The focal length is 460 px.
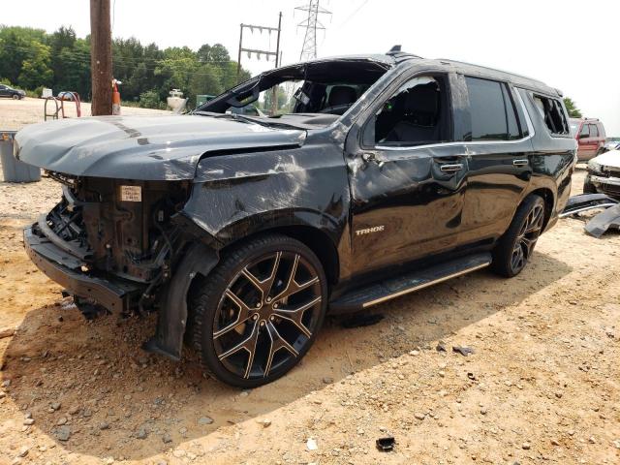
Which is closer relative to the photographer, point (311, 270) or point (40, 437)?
point (40, 437)

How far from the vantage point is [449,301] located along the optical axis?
4.17 m

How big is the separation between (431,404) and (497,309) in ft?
5.65

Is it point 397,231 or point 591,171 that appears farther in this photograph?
point 591,171

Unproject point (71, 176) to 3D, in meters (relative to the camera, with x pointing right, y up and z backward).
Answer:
(-1.28, 0.30, -2.46)

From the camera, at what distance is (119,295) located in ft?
7.36

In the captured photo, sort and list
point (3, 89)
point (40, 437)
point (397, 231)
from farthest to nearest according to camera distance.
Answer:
1. point (3, 89)
2. point (397, 231)
3. point (40, 437)

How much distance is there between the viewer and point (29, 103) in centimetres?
4100

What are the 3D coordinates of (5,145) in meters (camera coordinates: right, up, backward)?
(-4.97, 1.42, -7.47)

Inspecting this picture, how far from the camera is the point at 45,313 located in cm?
335

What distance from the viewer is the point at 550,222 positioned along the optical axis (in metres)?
5.13

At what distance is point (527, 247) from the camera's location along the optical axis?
495cm

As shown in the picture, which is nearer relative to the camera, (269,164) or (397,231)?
(269,164)

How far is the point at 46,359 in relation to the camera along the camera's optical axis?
2.82 m

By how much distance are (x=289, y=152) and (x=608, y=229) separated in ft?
22.4

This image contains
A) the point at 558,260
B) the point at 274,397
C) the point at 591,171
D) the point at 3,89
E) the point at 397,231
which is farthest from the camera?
the point at 3,89

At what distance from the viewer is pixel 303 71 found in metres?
4.19

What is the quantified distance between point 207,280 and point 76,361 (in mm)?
1160

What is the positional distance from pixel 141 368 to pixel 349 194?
5.47 ft

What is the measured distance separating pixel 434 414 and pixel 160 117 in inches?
105

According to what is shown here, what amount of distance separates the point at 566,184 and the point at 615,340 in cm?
201

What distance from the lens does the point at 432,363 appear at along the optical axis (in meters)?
3.15

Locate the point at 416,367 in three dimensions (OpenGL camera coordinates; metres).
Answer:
(0.71, -0.91, -3.09)
